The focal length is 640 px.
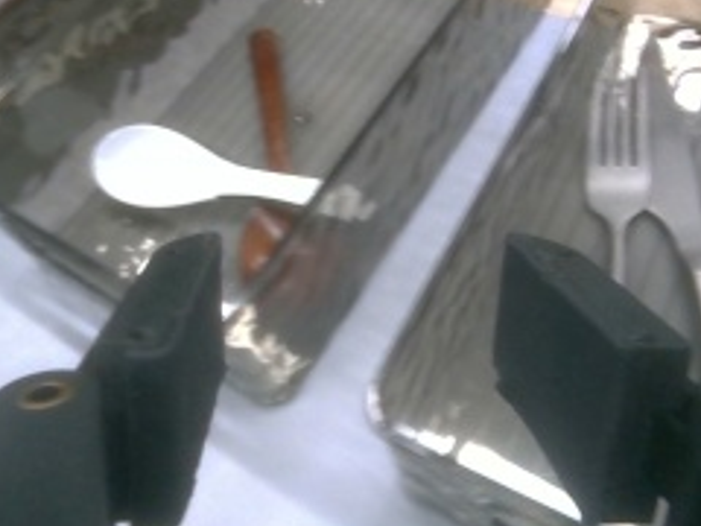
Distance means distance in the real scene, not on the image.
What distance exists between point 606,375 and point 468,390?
16.5 centimetres

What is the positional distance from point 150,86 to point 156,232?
90mm

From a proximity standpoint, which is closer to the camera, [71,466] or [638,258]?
[71,466]

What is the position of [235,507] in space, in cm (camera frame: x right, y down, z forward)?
(-4.1, 8.6, 22.6)

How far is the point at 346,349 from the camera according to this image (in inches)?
9.85

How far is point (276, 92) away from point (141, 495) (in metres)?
0.268

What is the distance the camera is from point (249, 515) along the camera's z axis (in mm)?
224

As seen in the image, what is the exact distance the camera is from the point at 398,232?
26.8cm

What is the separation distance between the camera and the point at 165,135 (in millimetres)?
294

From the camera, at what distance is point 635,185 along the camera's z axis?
0.268m

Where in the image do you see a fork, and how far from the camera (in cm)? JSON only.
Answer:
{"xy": [614, 179], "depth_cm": 27.2}

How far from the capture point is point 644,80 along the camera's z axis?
0.295 metres

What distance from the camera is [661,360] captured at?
7.1 centimetres

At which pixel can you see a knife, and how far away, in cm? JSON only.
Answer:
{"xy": [693, 223], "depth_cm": 25.6}

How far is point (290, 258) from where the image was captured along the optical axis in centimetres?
19.4

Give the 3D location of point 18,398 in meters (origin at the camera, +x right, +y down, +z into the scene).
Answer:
(-0.034, 0.014, 0.064)

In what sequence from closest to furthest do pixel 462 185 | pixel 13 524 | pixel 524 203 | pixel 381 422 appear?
pixel 13 524 → pixel 381 422 → pixel 524 203 → pixel 462 185

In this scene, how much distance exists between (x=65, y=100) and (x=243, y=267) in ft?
0.451

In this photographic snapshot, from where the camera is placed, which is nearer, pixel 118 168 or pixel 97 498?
pixel 97 498
